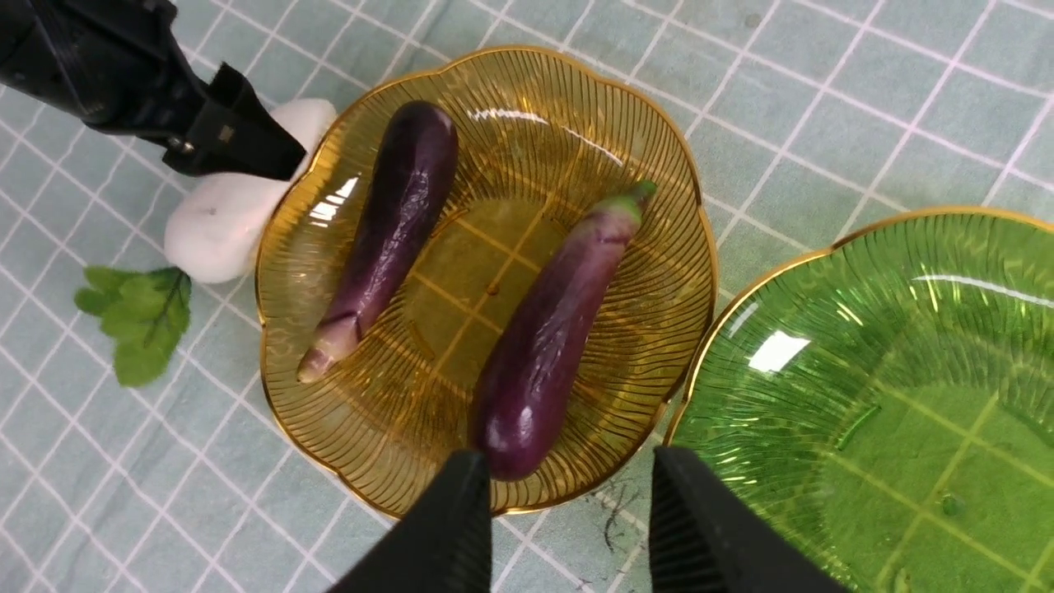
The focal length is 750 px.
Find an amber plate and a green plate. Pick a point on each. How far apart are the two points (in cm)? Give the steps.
Amber plate: pixel (565, 134), depth: about 40.7 cm
Green plate: pixel (865, 414), depth: about 34.7 cm
Offset across the image: about 19.9 cm
Depth offset = 40.7 - 34.7 = 6.0 cm
Straight-line distance = sqrt(offset across the image^2 + depth offset^2) = sqrt(19.9^2 + 6.0^2) = 20.8 cm
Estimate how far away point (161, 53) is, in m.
0.324
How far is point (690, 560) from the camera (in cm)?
9.0
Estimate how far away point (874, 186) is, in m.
0.371
